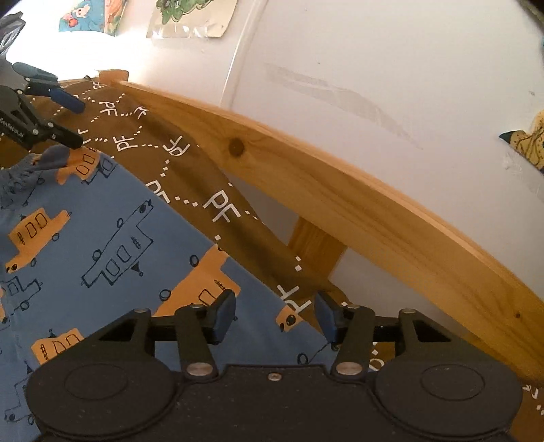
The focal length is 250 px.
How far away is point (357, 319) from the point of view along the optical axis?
0.087m

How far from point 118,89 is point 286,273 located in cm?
37.9

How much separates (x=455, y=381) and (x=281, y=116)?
32.8cm

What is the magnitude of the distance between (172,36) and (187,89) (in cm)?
15.9

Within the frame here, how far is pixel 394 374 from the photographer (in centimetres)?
5.0

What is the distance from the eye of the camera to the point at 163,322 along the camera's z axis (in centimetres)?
8.4

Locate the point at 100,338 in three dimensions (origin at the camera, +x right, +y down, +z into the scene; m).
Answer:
(-0.056, 0.033, 0.062)

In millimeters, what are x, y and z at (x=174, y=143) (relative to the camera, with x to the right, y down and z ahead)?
(-112, -102, 254)

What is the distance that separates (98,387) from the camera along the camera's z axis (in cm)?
4.0

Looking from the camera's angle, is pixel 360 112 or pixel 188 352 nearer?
pixel 188 352

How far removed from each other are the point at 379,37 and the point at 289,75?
128mm

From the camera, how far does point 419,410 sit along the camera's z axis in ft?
0.121

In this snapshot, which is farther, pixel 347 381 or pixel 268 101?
pixel 268 101

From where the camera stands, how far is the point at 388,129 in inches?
9.39

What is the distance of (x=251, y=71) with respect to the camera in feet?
1.017

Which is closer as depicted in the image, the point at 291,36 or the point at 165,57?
the point at 291,36

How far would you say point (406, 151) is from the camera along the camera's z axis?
0.767 ft
